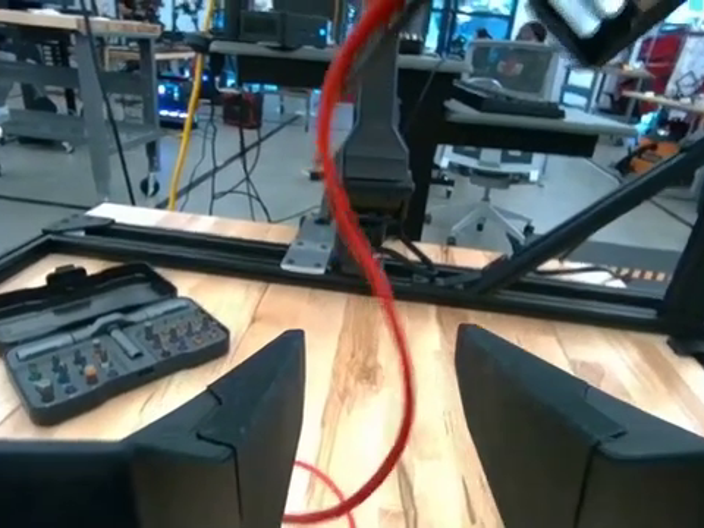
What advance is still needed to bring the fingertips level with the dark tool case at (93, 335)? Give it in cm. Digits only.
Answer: 25.5
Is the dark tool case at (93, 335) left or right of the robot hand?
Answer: left
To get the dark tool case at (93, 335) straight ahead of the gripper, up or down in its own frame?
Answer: down
